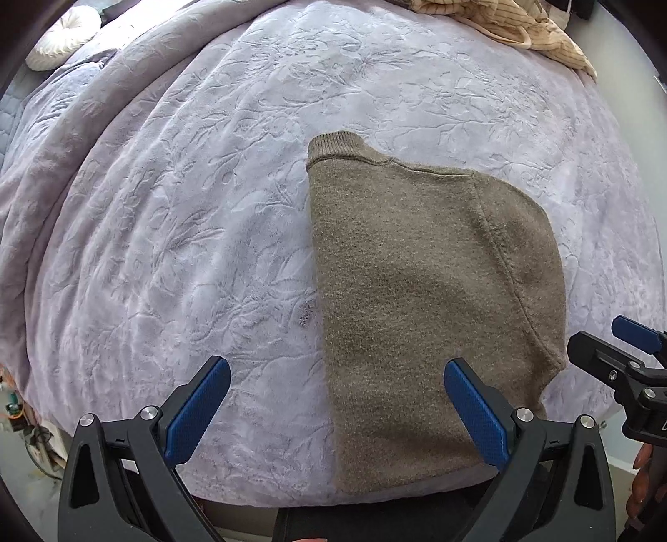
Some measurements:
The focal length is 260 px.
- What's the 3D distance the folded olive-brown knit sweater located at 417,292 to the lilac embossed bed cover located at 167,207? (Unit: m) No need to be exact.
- 0.26 m
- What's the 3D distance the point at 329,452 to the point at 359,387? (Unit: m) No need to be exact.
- 0.08 m
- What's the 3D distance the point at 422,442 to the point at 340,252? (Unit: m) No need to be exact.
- 0.16 m
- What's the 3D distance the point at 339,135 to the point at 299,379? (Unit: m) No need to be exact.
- 0.23 m
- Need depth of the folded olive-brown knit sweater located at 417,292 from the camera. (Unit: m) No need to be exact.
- 0.18 m
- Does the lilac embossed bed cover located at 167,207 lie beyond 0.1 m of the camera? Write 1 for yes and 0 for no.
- 1
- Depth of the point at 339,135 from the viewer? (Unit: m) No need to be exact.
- 0.22 m
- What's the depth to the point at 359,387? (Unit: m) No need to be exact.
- 0.17 m
